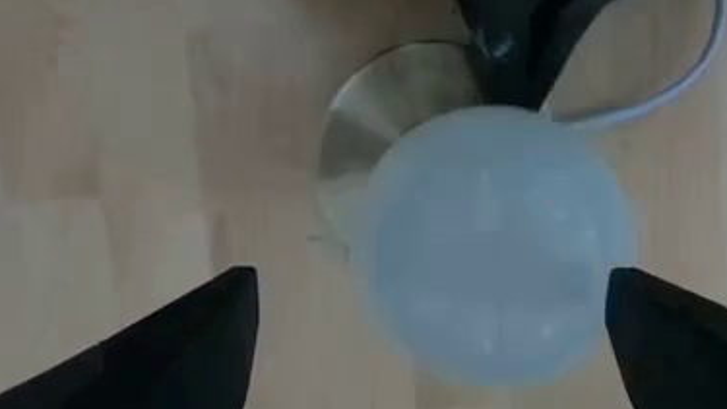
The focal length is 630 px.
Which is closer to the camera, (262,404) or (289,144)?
(289,144)

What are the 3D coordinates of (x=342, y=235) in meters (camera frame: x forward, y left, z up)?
(0.269, 0.009, -0.013)

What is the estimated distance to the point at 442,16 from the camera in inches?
9.75

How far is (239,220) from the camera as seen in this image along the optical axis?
268 mm

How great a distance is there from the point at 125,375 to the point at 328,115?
0.647ft

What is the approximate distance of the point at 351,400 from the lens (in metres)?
0.287

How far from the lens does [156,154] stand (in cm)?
26.2

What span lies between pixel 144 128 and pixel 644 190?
21.0 cm

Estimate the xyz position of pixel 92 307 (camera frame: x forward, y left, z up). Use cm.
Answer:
(27.8, 11.9, -4.5)

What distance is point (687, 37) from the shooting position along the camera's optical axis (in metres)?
0.247

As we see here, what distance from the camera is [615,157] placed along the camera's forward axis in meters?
0.259

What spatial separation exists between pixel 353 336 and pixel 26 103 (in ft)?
0.553

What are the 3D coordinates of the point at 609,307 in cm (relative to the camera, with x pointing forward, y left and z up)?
(10.6, -4.1, -1.7)

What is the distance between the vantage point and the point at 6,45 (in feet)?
0.828

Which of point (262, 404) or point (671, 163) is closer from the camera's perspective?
point (671, 163)

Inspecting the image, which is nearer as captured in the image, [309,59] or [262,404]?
[309,59]

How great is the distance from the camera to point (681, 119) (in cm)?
25.5

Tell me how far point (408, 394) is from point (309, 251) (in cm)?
7.9

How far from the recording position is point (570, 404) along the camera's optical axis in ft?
0.936

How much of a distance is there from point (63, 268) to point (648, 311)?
0.250 m

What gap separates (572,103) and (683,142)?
0.162 feet
